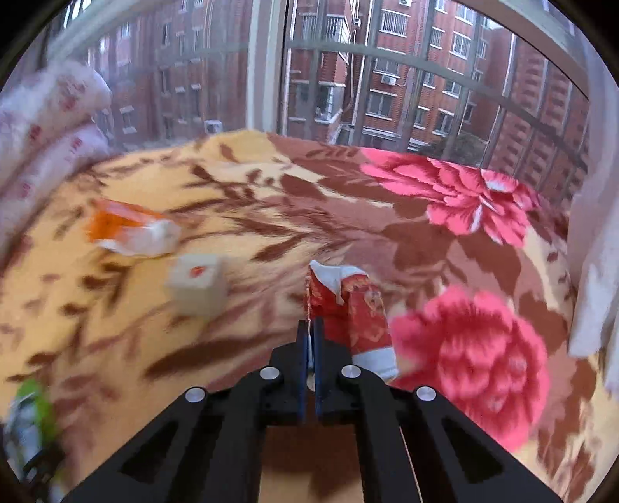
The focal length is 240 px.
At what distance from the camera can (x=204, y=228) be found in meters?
0.24

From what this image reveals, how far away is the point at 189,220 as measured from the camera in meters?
0.24

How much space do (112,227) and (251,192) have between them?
17.2 centimetres

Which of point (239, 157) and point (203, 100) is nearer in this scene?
point (239, 157)

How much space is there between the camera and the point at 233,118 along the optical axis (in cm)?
48.7

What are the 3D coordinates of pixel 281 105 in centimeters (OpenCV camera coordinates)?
(-5.2, -27.3, 38.5)

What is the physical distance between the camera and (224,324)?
0.16 m

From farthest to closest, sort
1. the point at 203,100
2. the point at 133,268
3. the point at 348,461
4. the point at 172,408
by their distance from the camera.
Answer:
the point at 203,100, the point at 133,268, the point at 348,461, the point at 172,408

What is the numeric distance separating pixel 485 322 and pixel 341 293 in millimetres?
158

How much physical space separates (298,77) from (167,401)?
515 mm

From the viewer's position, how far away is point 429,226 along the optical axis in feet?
0.89

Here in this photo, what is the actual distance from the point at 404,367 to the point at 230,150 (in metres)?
0.39

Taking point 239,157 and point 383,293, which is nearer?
point 383,293

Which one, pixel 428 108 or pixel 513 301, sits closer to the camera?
pixel 513 301

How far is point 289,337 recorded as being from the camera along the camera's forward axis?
161 millimetres

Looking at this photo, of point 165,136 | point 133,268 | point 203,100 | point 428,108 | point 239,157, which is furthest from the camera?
point 165,136

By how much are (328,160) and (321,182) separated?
0.08 metres

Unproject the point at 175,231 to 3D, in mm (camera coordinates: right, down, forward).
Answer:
(-126, -21, 199)

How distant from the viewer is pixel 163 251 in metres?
0.19

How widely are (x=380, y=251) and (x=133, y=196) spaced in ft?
1.14

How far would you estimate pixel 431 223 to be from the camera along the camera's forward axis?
0.28 meters

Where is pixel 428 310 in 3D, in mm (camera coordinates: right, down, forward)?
(103, 50, 183)

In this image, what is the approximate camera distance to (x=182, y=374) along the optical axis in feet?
0.43
